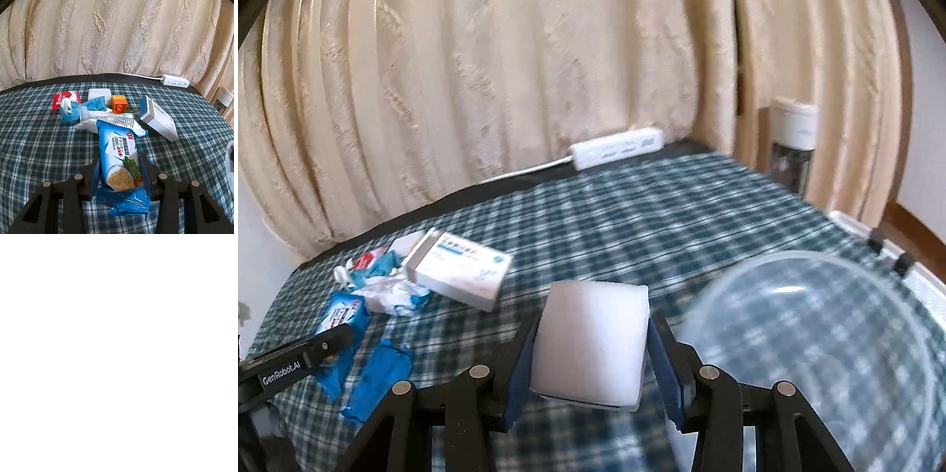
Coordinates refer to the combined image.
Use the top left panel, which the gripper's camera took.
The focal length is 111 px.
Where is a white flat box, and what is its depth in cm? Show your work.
Location: (99, 93)
Edge pixels: (87, 95), (111, 98)
Size in pixels = √((111 − 87)² + (98 − 95)²) = 24 px
True size ≈ 5.8 cm
Distance = focal length × true size / size in pixels = 111 × 5.8 / 24 = 26.8 cm
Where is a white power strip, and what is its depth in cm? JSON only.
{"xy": [175, 82], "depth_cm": 46.4}
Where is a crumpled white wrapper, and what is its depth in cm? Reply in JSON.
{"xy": [89, 124], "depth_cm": 17.6}
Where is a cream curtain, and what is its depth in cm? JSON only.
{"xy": [120, 36], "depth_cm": 30.0}
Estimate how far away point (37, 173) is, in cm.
13.5
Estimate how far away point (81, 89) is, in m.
0.328
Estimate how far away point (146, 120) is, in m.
0.192
